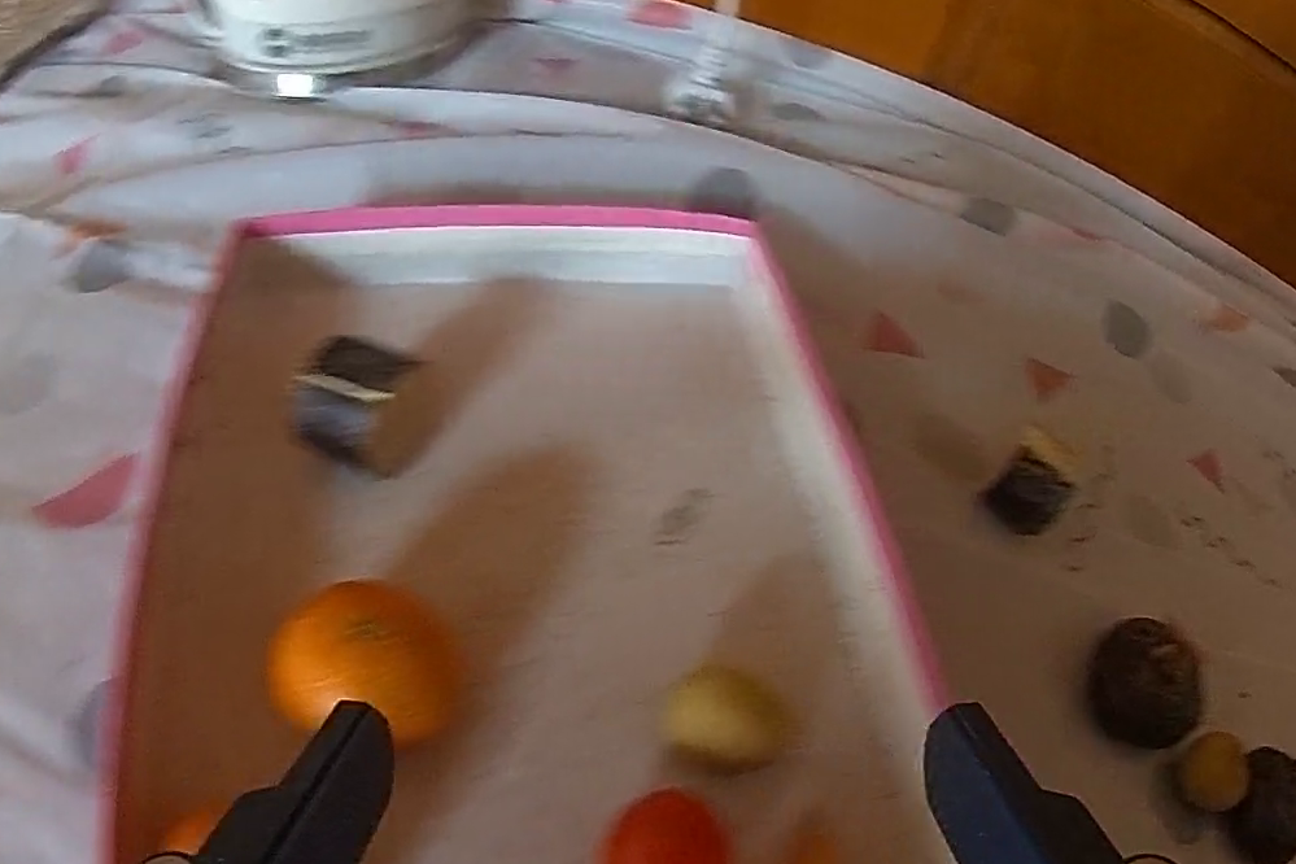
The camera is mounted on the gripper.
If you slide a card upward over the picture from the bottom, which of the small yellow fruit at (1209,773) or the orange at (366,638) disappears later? The orange
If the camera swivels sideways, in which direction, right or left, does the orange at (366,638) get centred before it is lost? Left
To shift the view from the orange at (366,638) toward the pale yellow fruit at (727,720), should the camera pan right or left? Right
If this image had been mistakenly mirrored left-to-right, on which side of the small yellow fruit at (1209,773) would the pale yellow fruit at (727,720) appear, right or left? Right
